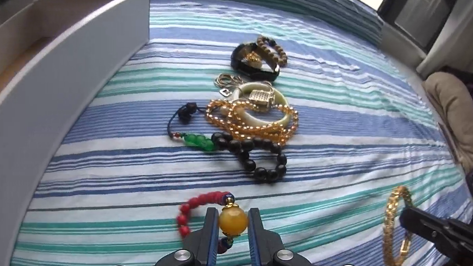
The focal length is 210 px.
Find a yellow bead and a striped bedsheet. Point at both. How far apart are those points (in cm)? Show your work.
Yellow bead: pixel (233, 220), depth ≈ 11.8 cm
Striped bedsheet: pixel (108, 195), depth ≈ 16.9 cm
Offset in the image plane ≈ 11.4 cm
Depth offset = 16.9 − 11.8 = 5.1 cm
Straight-line distance = √(offset in the image plane² + depth offset²) = √(11.4² + 5.1²) = 12.5 cm
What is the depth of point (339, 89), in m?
0.337
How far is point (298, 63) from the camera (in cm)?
34.7
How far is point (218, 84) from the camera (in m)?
0.266
